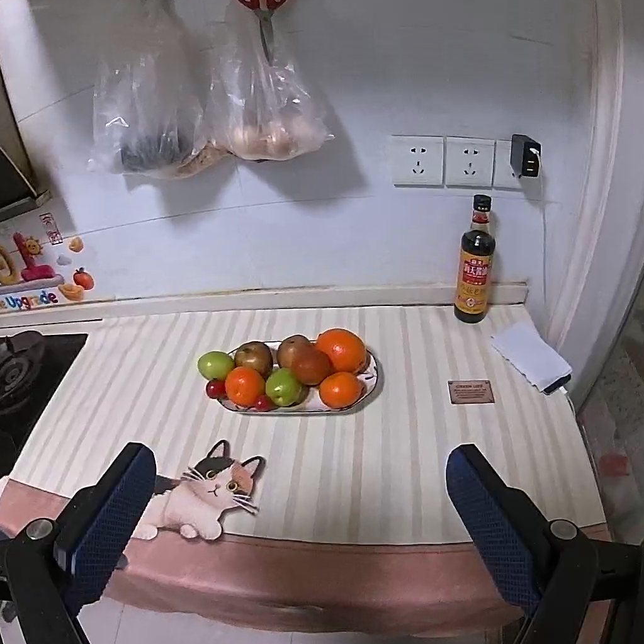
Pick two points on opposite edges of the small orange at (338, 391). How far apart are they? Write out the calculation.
Physical span ~ 5.9 cm
Edge pixels: (326, 404), (354, 376)
Span in pixels = sqrt((354 - 326)**2 + (404 - 376)**2) = 40 px
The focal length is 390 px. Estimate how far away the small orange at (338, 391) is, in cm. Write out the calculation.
Depth = focal length * physical span / span in pixels = 390 * 5.9 / 40 = 57.5 cm
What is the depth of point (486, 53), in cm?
42.7
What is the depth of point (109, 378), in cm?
72.6
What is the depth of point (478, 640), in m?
0.816
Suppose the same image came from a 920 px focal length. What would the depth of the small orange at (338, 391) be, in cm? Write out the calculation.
Depth = focal length * physical span / span in pixels = 920 * 5.9 / 40 = 135.7 cm
